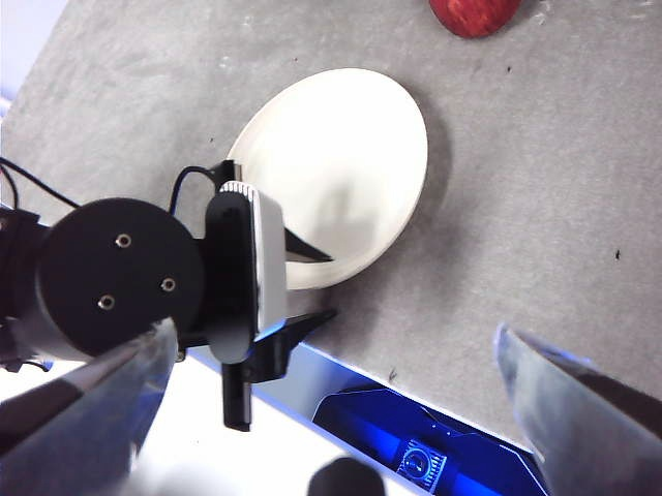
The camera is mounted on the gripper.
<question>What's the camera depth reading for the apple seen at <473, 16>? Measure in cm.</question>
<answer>34.1</answer>
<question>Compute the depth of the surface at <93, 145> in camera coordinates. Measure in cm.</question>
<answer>59.4</answer>
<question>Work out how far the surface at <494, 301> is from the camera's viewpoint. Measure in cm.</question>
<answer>30.8</answer>
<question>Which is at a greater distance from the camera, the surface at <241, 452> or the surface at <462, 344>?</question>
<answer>surface at <241, 452></answer>
